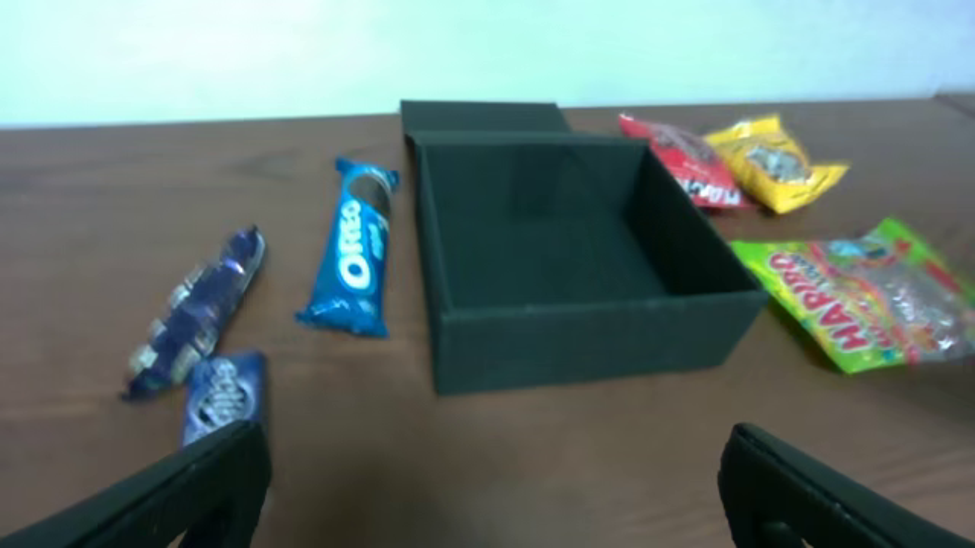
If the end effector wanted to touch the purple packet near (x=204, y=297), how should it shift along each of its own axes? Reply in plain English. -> It's 185 mm to the left, 81 mm down and 208 mm forward in the gripper's frame.
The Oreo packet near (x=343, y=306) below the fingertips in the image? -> No.
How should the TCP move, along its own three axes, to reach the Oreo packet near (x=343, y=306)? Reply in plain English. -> Using the gripper's own axes, the move from the fingertips to the Oreo packet near (x=343, y=306) is 94 mm to the left, 84 mm down and 202 mm forward.
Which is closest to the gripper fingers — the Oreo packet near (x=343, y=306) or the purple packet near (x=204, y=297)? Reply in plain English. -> closer: the Oreo packet
